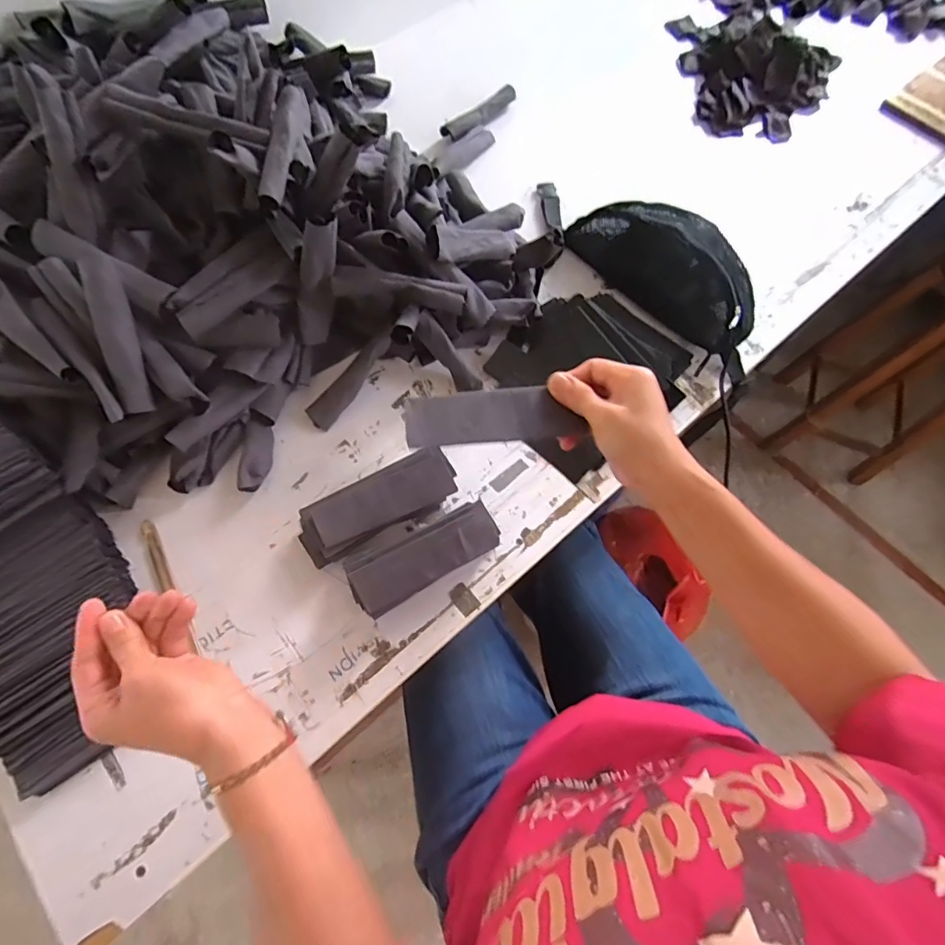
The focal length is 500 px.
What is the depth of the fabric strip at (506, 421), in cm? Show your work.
Opposite edges: (405, 432), (586, 421)
Physical span ≈ 14.9 cm
Apparent span = √((586 − 405)² + (432 − 421)²) = 181 px
Distance = focal length × physical span / apparent span = 500 × 14.9 / 181 = 41.2 cm
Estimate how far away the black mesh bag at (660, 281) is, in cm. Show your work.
Opposite edges: (564, 231), (743, 370)
Physical span ≈ 30.0 cm
Apparent span = √((743 − 564)² + (370 − 231)²) = 227 px
Distance = focal length × physical span / apparent span = 500 × 30.0 / 227 = 66.1 cm
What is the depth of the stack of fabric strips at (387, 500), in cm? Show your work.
Opposite edges: (302, 544), (450, 465)
Physical span ≈ 18.2 cm
Apparent span = √((450 − 302)² + (544 − 465)²) = 168 px
Distance = focal length × physical span / apparent span = 500 × 18.2 / 168 = 54.2 cm
